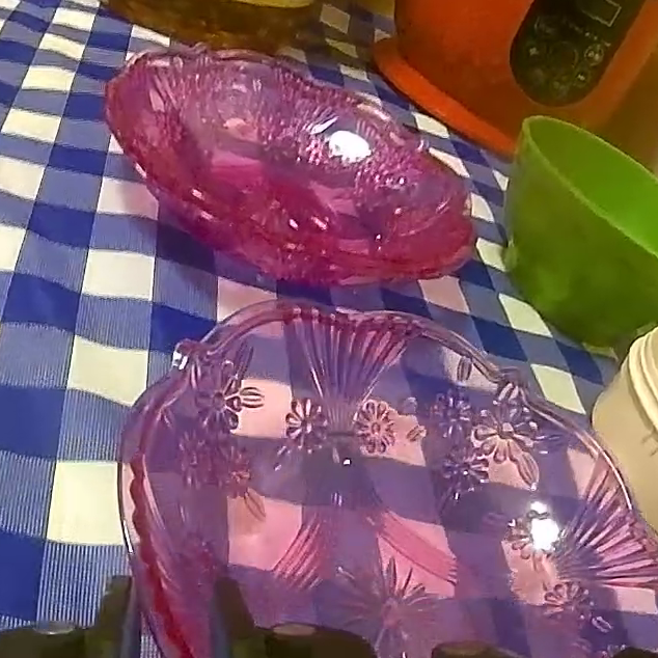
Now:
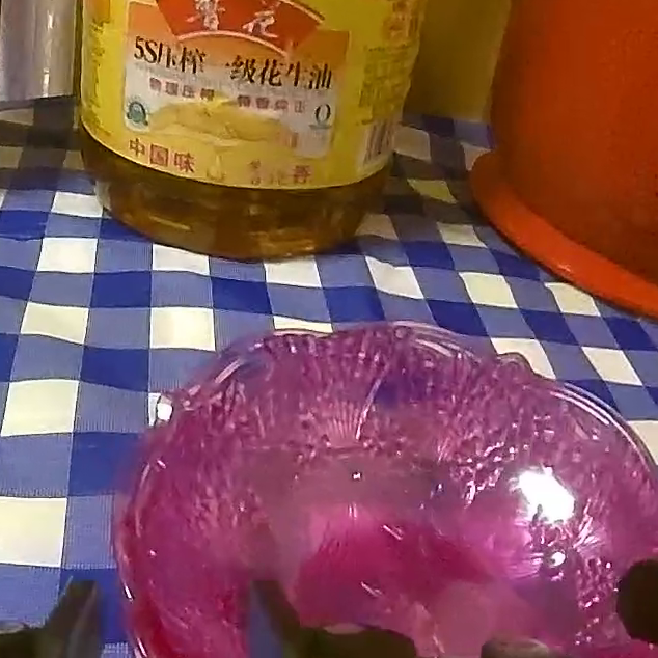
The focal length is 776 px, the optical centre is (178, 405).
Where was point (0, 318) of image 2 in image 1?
[25, 37]
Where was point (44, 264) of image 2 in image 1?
[57, 19]
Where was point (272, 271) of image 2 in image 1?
hidden
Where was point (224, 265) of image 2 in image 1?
[180, 45]
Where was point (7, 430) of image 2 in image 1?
[26, 84]
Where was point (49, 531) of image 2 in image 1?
[48, 128]
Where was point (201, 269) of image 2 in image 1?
[164, 43]
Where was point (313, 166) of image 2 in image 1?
out of view
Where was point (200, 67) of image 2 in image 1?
out of view
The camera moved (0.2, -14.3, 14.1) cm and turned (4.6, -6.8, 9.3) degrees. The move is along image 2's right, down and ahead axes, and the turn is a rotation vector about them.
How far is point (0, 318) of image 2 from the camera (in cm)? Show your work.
Same point in image 1: (25, 37)
Lens distortion: too large to triangulate
Estimated depth ≈ 32.9 cm
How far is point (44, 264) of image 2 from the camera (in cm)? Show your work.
Same point in image 1: (57, 19)
Lens distortion: too large to triangulate
Estimated depth ≈ 36.3 cm
